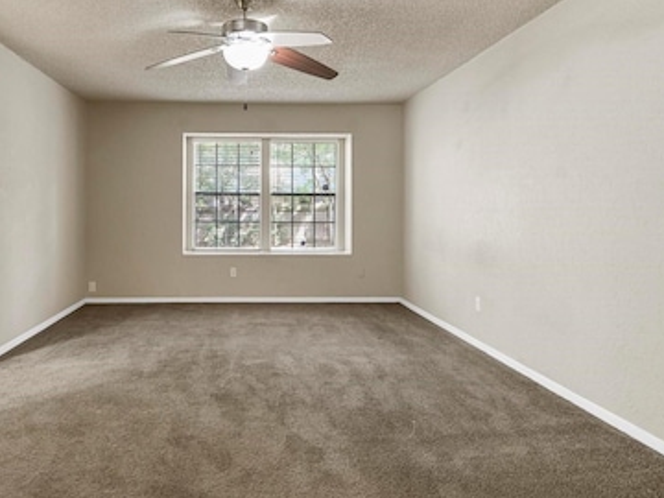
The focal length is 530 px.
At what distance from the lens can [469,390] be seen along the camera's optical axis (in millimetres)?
3763

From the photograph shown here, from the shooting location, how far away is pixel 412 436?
9.71 feet

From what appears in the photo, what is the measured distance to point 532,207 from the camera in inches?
159

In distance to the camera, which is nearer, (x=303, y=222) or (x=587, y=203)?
(x=587, y=203)

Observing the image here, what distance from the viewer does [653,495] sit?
252 centimetres

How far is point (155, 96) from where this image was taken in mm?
5972

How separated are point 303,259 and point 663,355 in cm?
445

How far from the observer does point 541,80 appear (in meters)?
3.89

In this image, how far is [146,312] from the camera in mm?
5914

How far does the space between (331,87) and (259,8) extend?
2418 millimetres

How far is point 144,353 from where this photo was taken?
4.27 m

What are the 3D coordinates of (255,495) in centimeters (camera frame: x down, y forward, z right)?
(101, 224, -33)

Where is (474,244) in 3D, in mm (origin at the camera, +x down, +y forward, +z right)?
(-61, 5002, 1225)

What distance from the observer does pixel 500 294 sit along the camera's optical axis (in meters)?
4.52

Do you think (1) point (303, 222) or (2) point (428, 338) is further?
(1) point (303, 222)

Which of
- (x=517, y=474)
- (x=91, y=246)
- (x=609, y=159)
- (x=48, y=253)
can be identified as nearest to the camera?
(x=517, y=474)

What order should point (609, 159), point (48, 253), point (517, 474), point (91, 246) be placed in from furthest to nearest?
point (91, 246) > point (48, 253) > point (609, 159) > point (517, 474)

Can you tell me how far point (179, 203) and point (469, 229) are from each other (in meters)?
3.52

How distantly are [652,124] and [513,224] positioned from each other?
57.3 inches

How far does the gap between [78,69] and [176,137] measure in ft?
6.23

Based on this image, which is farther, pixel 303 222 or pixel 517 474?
pixel 303 222

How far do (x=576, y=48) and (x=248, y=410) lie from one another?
2.98 meters

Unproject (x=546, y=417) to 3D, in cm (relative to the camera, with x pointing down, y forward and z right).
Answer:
(94, 333, 118)
